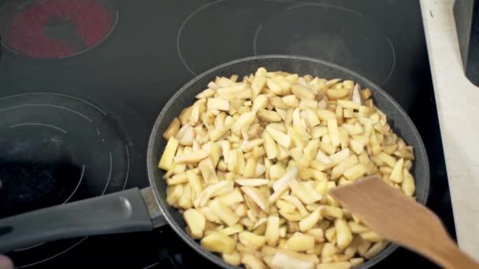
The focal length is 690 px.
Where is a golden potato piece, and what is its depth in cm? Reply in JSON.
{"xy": [218, 243], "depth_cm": 66.9}
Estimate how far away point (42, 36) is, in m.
0.868
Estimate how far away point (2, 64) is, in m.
0.845
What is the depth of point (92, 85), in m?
0.820
